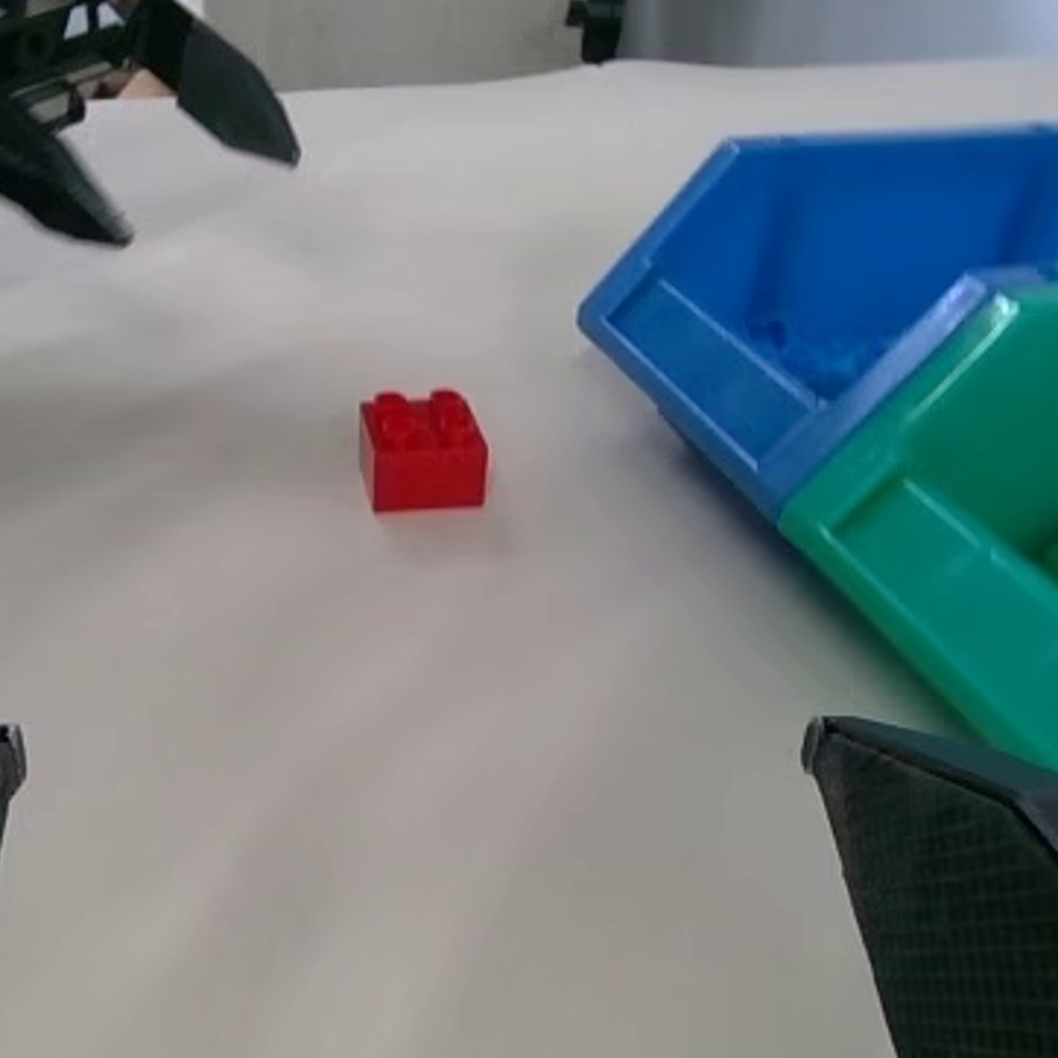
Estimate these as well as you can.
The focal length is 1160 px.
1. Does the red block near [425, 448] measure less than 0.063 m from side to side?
Yep
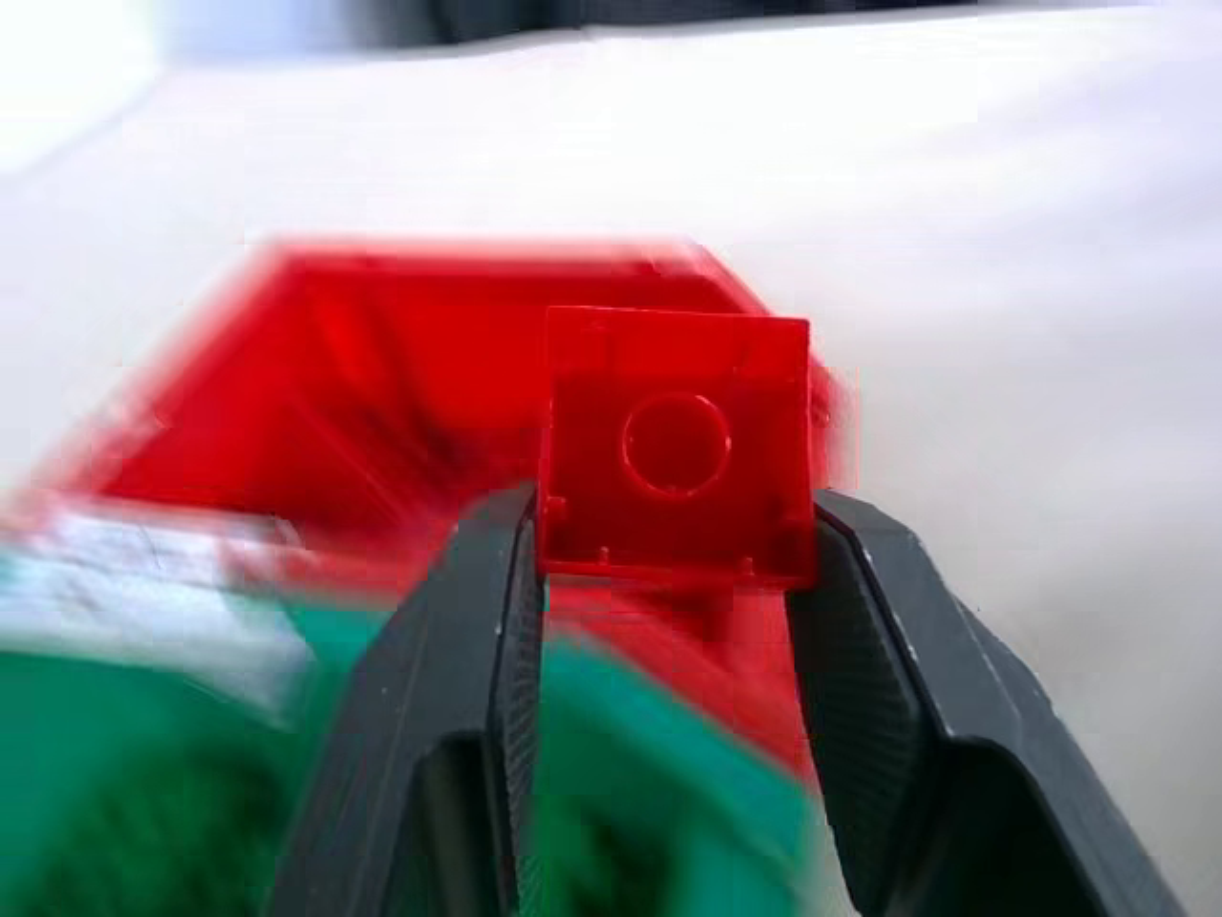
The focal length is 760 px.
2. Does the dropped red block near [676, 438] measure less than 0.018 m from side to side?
Nope
